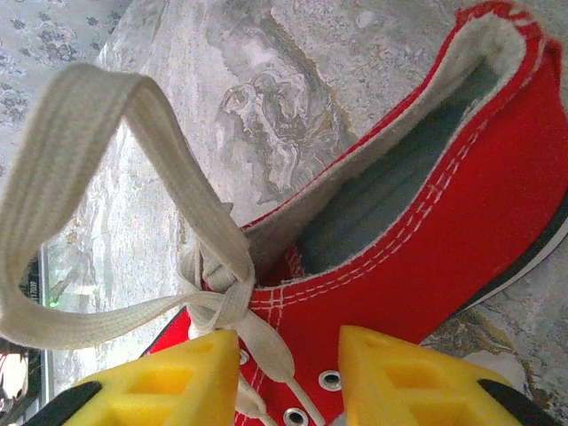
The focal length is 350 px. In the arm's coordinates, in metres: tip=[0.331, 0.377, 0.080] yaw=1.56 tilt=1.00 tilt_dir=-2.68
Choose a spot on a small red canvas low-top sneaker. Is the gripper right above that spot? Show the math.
Small red canvas low-top sneaker: at (445, 206)
Going straight down, the gripper lands at: (293, 344)
Error right in the picture ~ 0.044 m
Error up in the picture ~ 0.031 m
Picture right, in the arm's axes = (cos(yaw), sin(yaw)) = (cos(1.56), sin(1.56)) = (0.011, 1.000)
Picture up, in the arm's axes = (-sin(yaw), cos(yaw)) = (-1.000, 0.011)
Move = error right * picture right + error up * picture up = 0.044 * (0.011, 1.000) + 0.031 * (-1.000, 0.011) = (-0.031, 0.044) m
Goal = tip + move = (0.331, 0.377) + (-0.031, 0.044) = (0.300, 0.421) m
Distance to move = sqrt((-0.031)**2 + 0.044**2) = 0.054 m
Lined up (within 0.02 m)? 0.054 >= 0.02, so no
